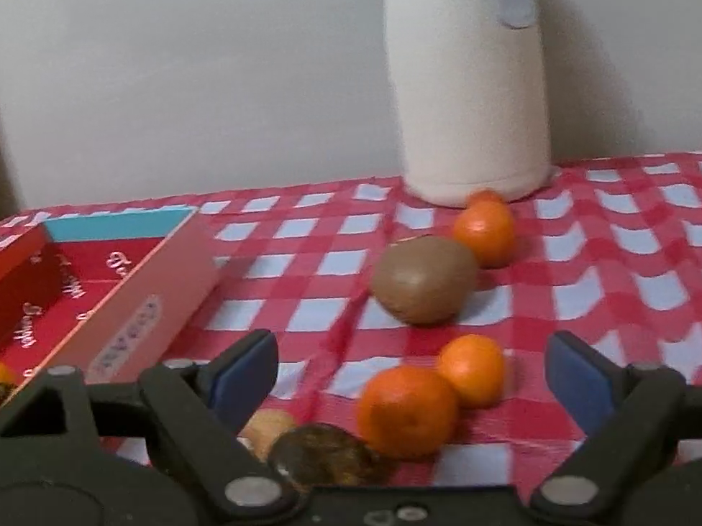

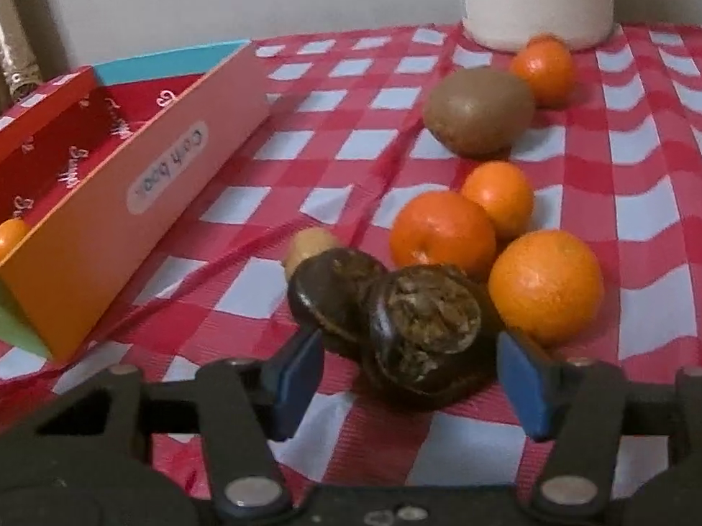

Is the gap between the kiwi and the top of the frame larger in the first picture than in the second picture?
yes
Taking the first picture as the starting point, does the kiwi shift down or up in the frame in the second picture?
up
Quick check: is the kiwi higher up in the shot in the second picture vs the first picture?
yes
